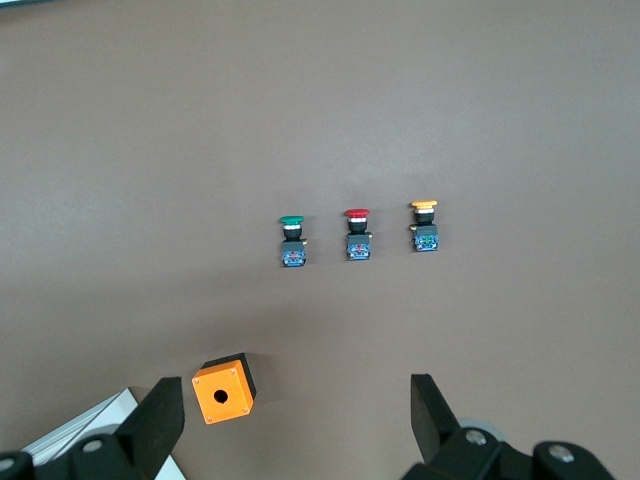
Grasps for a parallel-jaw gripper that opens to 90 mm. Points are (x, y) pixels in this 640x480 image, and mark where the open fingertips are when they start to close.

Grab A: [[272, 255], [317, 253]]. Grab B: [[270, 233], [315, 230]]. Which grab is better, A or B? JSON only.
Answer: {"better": "A", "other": "slips"}

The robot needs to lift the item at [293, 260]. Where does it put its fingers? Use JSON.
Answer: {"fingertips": [[277, 252], [312, 251]]}

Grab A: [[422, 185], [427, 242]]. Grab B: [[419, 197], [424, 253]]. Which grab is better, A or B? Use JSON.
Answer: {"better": "B", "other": "finger_hits_object"}

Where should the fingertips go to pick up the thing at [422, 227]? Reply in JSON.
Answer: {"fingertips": [[404, 226], [439, 224]]}

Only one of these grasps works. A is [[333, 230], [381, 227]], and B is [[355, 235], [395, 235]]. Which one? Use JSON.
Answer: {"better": "A", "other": "finger_hits_object"}

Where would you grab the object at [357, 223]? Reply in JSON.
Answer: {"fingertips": [[340, 234], [376, 233]]}

